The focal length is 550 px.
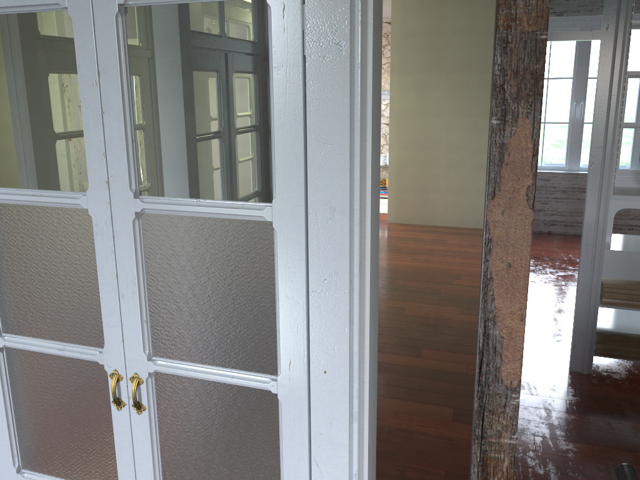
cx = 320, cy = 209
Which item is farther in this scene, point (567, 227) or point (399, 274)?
point (567, 227)

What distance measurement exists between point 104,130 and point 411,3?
6.49 metres

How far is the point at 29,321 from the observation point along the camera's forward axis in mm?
1562

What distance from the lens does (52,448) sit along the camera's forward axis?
5.38ft

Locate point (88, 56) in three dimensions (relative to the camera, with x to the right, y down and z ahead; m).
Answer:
(-0.55, -0.36, 1.30)

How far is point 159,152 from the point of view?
1.32 m

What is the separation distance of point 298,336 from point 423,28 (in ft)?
21.5

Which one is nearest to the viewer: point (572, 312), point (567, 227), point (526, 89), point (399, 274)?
point (526, 89)

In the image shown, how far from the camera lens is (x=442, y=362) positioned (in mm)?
3836

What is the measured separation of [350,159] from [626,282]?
313 centimetres

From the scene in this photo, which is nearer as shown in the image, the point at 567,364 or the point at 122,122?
the point at 122,122

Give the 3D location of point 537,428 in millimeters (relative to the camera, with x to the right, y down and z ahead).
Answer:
(1214, 1227, 3094)

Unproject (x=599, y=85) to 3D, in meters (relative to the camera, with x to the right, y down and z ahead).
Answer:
(1.67, -0.74, 3.31)

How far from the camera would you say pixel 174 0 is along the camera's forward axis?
4.00 ft

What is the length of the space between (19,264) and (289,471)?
3.00 ft

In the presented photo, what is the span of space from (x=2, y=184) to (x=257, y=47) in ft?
2.70

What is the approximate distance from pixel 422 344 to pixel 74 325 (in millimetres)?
3054

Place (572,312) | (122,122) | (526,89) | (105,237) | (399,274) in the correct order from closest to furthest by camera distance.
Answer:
(526,89)
(122,122)
(105,237)
(572,312)
(399,274)

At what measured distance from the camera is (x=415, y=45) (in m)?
7.19

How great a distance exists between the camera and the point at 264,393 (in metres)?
1.37

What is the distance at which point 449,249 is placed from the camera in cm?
648

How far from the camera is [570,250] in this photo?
639 centimetres

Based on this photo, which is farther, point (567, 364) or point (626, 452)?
point (567, 364)
